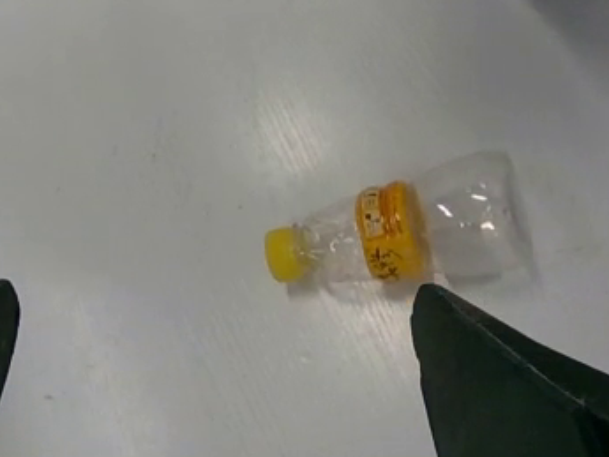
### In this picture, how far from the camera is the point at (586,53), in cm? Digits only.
44.1

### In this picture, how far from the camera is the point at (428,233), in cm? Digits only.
41.5

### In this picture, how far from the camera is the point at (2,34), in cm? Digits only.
55.0

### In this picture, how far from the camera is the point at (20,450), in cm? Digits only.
44.2

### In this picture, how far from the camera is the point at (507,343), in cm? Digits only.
11.1

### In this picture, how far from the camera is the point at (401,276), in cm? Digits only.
39.1

